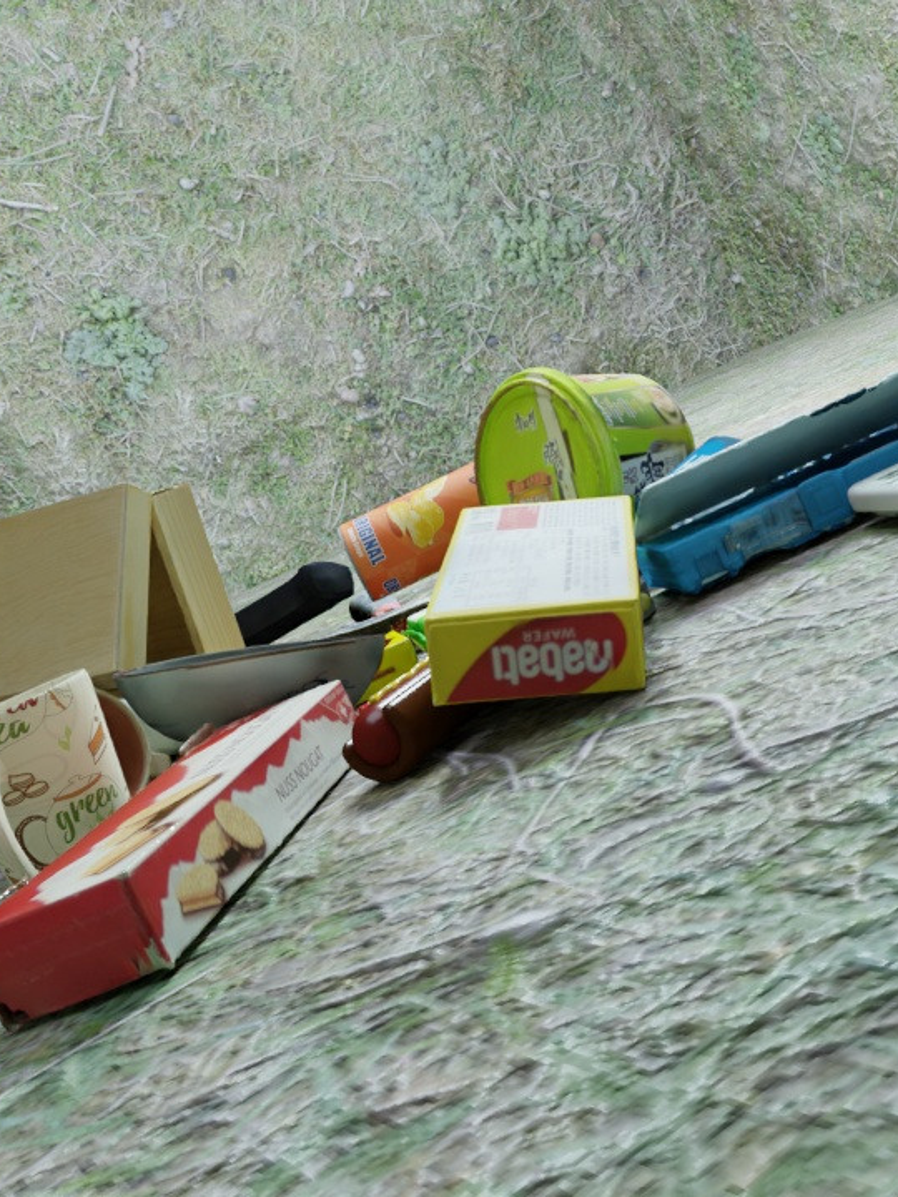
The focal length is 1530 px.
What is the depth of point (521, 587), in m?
0.701
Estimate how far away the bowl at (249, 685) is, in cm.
84.9
